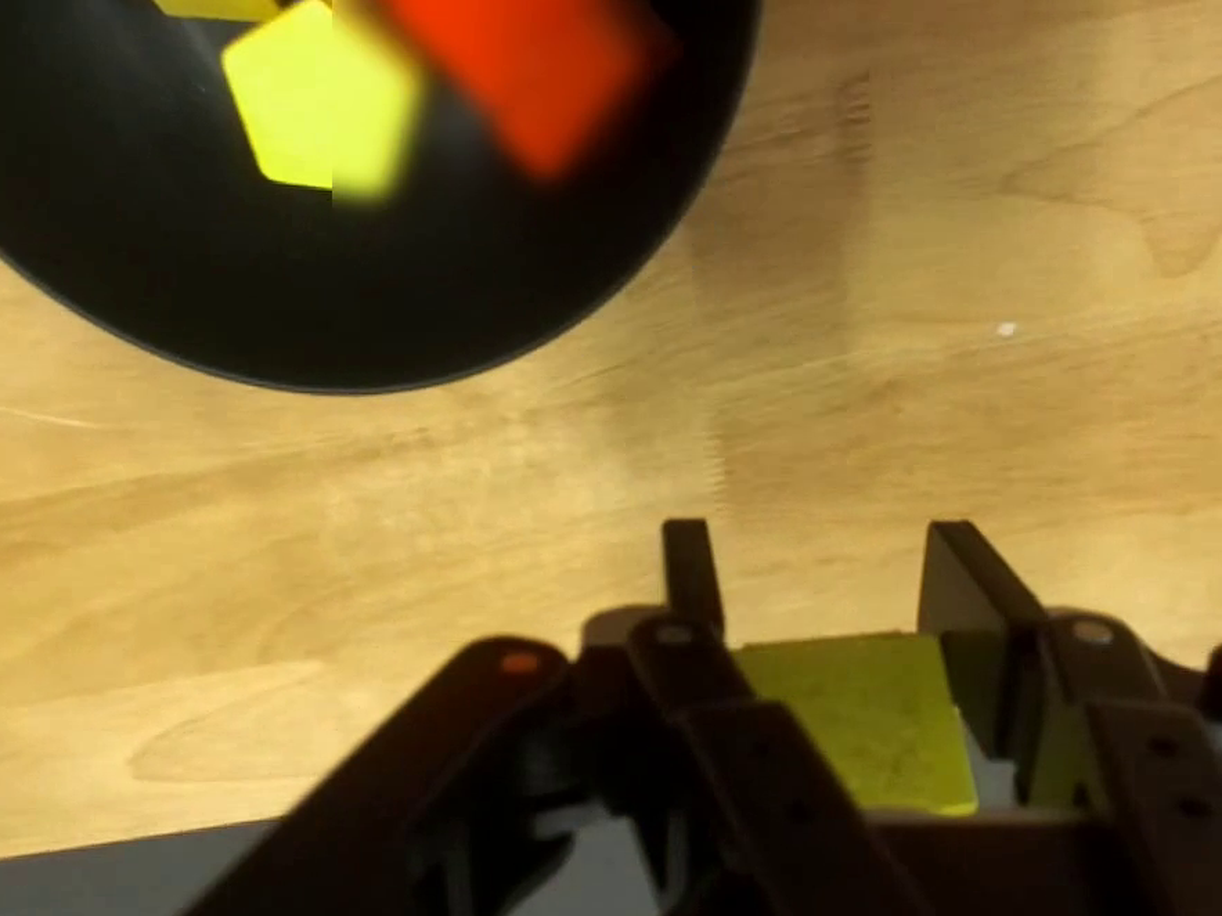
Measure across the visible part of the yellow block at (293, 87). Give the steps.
Real span ≈ 4.3 cm
Edges: (226, 73), (416, 114)
Span in pixels = √((416 - 226)² + (114 - 73)²) = 194 px
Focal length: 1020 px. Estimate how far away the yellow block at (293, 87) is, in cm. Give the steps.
Depth = focal length × real span / span in pixels = 1020 × 4.3 / 194 = 22.6 cm
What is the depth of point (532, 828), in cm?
11.8
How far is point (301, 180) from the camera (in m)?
0.249
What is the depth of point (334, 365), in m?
0.220
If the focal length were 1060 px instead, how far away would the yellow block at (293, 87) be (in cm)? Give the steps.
Depth = focal length × real span / span in pixels = 1060 × 4.3 / 194 = 23.5 cm
